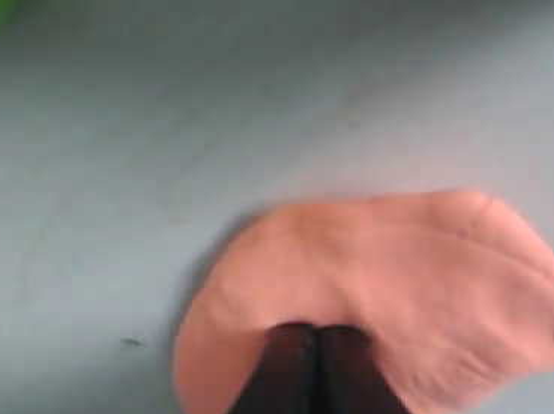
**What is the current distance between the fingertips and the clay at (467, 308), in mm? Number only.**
27

